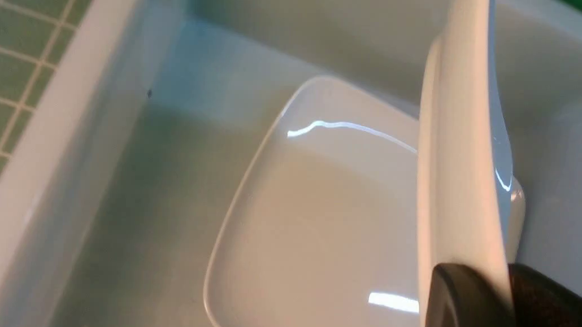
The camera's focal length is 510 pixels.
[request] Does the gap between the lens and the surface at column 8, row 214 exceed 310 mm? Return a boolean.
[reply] False
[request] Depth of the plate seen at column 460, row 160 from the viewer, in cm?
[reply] 11.5 cm.
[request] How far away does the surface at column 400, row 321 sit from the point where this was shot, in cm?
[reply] 38.7 cm.
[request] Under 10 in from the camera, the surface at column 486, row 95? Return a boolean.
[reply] True
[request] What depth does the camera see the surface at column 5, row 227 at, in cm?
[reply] 22.1 cm.
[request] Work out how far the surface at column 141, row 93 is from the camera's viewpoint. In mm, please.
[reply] 381 mm.
